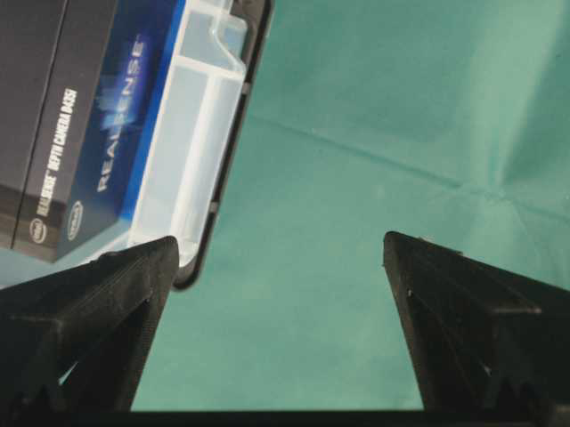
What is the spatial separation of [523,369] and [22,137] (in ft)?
0.80

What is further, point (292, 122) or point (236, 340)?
point (236, 340)

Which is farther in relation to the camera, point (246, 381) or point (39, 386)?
point (246, 381)

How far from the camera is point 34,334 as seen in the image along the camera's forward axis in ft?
0.30

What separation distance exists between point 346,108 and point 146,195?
18.9 cm

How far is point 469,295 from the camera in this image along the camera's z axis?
0.340 ft

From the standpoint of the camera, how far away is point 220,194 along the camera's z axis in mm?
289

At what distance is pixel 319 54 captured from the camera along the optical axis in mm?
369

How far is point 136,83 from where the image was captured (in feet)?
1.01

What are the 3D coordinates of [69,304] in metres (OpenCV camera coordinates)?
(-0.037, 0.015, 0.102)

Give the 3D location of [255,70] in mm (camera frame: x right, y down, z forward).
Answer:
(-13, -71, 274)

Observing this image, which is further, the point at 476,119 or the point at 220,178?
the point at 476,119

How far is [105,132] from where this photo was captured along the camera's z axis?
28.7cm

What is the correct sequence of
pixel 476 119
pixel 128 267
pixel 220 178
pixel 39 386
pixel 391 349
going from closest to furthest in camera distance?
pixel 39 386 → pixel 128 267 → pixel 220 178 → pixel 476 119 → pixel 391 349

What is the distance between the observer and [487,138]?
37.0cm

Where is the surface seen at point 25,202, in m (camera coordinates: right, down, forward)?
(-0.120, -0.009, 0.272)

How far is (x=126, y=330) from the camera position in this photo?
131 mm

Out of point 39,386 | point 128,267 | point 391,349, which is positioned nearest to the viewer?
point 39,386

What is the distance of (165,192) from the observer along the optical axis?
0.733 feet

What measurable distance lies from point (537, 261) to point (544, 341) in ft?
1.07

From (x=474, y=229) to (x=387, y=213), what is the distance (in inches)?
2.27

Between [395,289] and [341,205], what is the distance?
0.24 m

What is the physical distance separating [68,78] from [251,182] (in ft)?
0.52
